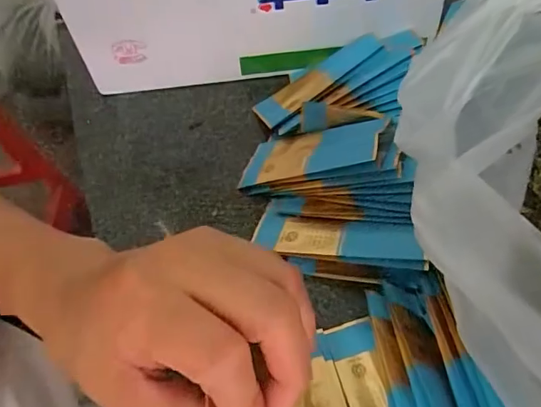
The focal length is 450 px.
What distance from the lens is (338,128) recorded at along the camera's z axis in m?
0.357

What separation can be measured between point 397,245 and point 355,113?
0.375ft

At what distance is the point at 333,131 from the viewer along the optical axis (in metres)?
0.358

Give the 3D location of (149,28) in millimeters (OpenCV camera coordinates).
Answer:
(-108, -158, 416)

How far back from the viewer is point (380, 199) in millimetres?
319

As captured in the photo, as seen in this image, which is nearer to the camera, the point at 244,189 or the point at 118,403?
the point at 118,403

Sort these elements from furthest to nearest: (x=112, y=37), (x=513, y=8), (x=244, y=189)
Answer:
(x=112, y=37) → (x=244, y=189) → (x=513, y=8)

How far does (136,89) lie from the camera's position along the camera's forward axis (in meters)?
0.464

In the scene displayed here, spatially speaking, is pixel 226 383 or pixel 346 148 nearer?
pixel 226 383

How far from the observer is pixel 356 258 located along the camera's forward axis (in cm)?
30.7

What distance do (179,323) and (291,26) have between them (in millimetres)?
337

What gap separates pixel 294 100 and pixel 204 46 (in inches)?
4.00

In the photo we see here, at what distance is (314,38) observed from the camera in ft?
1.426

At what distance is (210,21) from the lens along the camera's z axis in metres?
0.413

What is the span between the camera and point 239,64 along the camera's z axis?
0.451 m

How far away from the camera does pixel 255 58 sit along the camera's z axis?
17.64 inches

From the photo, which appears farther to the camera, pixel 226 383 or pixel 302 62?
pixel 302 62

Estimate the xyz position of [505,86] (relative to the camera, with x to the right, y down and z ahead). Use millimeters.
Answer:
(123, -61, 226)

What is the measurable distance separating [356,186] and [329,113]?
2.92 inches

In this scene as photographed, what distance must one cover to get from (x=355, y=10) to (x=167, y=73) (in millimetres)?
191

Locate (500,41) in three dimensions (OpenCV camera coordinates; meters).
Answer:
(0.121, -0.084, 0.226)

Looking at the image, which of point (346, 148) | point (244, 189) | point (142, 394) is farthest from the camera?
point (244, 189)
